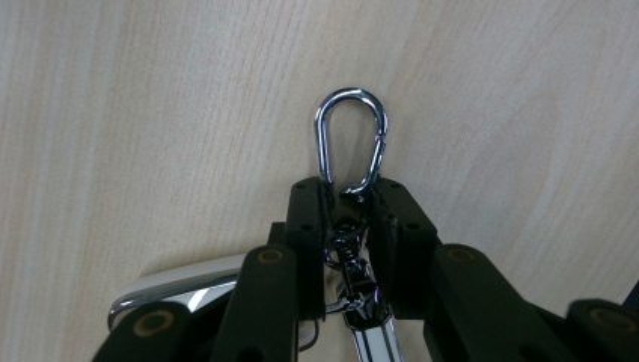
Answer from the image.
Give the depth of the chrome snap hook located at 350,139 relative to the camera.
Approximately 10.4 centimeters.

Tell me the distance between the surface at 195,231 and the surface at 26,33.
Approximately 7.8 centimeters.

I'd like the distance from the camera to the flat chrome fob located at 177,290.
Approximately 8.5 centimeters.

